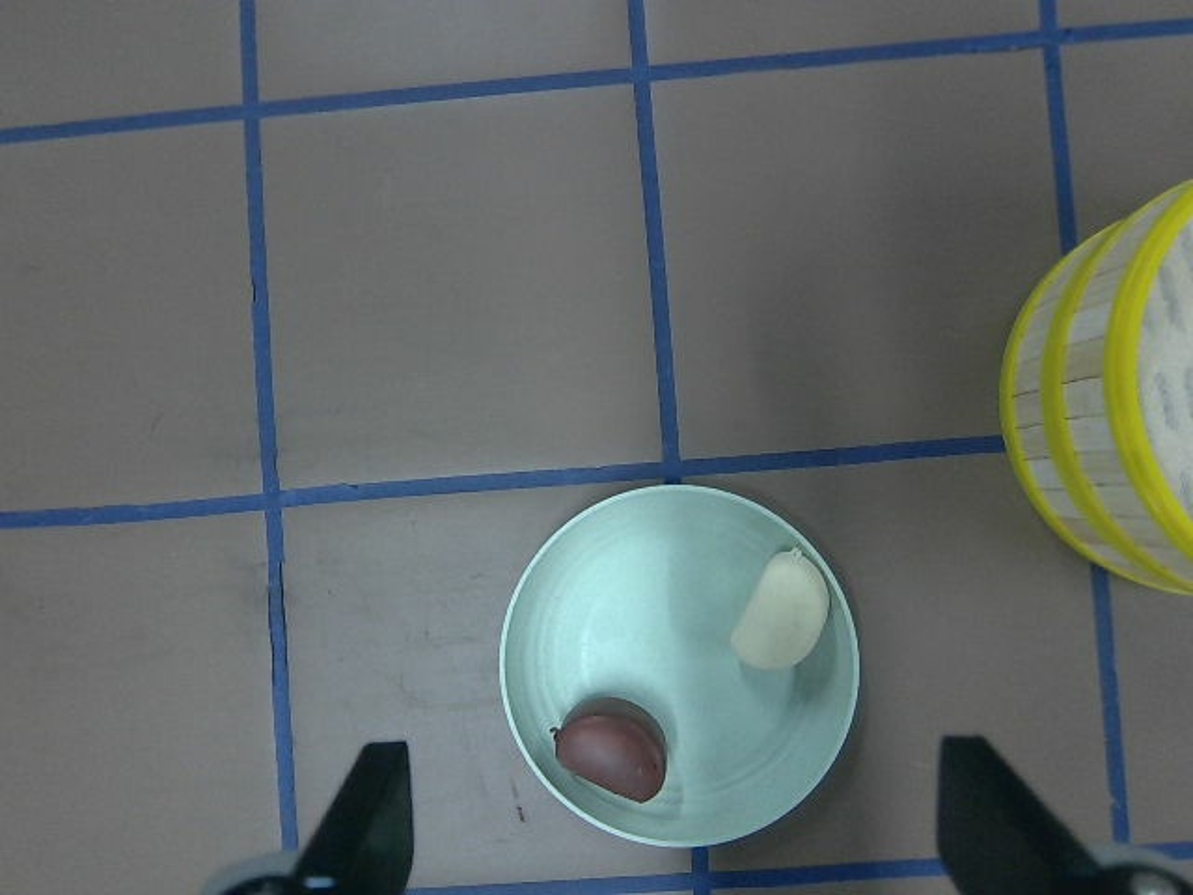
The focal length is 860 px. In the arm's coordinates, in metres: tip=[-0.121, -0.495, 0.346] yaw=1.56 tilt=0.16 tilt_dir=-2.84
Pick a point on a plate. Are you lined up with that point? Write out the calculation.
Plate: at (627, 605)
Going straight down, the gripper lands at: (653, 577)
Gap right in the picture ≈ -0.016 m
Gap up in the picture ≈ -0.016 m
Picture right, in the arm's axes = (cos(yaw), sin(yaw)) = (cos(1.56), sin(1.56)) = (0.011, 1.000)
Picture up, in the arm's axes = (-sin(yaw), cos(yaw)) = (-1.000, 0.011)
Move = gap right × picture right + gap up × picture up = -0.016 × (0.011, 1.000) + (-0.016) × (-1.000, 0.011) = (0.016, -0.016) m
Goal = tip + move = (-0.121, -0.495) + (0.016, -0.016) = (-0.105, -0.511) m
Distance to move = √(0.016² + (-0.016)²) = 0.023 m
Lined up (within 0.02 m)? 0.023 ≥ 0.02, so no
